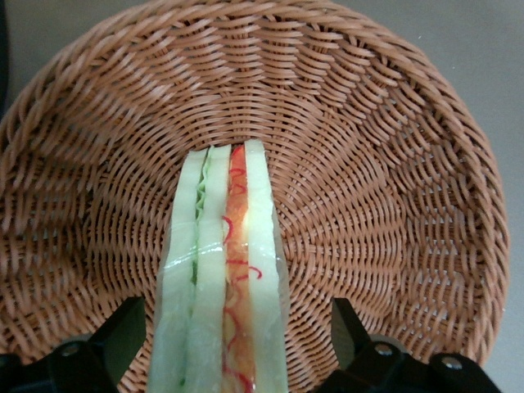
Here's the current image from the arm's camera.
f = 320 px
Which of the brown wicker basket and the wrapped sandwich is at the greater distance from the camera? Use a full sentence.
Between the brown wicker basket and the wrapped sandwich, the more distant from the lens is the brown wicker basket.
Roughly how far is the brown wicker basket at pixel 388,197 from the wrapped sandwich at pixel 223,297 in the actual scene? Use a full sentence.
Measured in 3D, the distance from the brown wicker basket at pixel 388,197 to the wrapped sandwich at pixel 223,297 is 13.8 cm.
